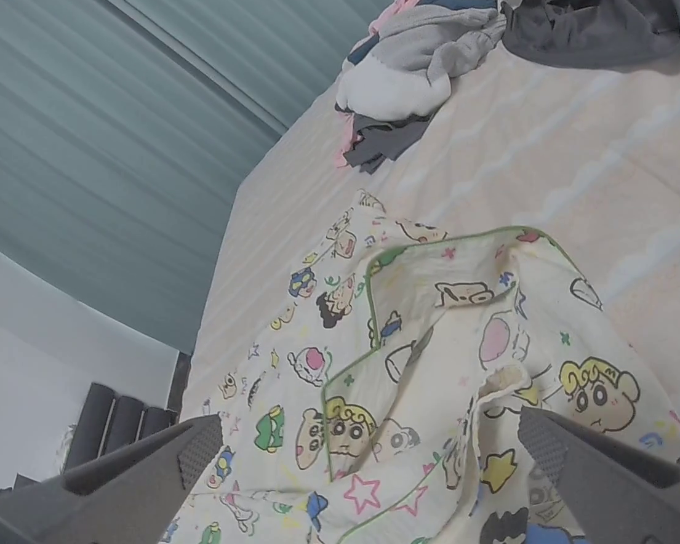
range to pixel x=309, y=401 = 28.2 cm
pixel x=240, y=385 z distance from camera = 40.7 cm
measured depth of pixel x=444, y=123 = 35.2 cm
